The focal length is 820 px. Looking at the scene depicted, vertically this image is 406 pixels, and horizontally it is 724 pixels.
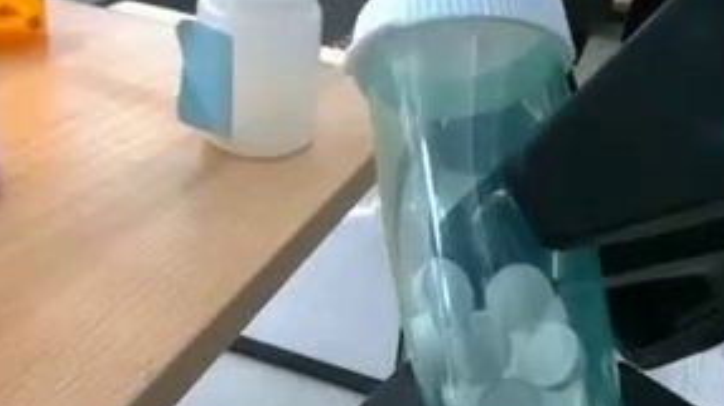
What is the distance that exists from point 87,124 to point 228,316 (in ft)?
0.311

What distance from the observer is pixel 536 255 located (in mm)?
90

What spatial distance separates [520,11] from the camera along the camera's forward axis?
95 millimetres

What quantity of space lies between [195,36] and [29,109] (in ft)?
0.198

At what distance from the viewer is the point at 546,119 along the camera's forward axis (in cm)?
9.4

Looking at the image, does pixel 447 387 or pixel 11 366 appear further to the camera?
pixel 11 366

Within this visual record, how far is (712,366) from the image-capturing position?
0.399 metres

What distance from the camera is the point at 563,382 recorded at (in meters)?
0.085

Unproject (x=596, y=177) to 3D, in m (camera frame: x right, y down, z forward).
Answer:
(0.027, -0.003, 0.091)

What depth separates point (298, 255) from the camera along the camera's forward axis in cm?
21.3

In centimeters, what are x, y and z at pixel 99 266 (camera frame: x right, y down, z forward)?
(-5.8, 1.4, 19.0)

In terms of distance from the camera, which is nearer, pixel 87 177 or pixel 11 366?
pixel 11 366

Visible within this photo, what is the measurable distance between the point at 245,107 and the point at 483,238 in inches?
5.98

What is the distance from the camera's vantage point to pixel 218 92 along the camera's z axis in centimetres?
23.1

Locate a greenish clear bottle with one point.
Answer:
(490,339)

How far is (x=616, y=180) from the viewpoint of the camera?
9.0 cm

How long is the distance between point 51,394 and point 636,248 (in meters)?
0.108

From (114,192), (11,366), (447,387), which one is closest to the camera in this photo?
(447,387)
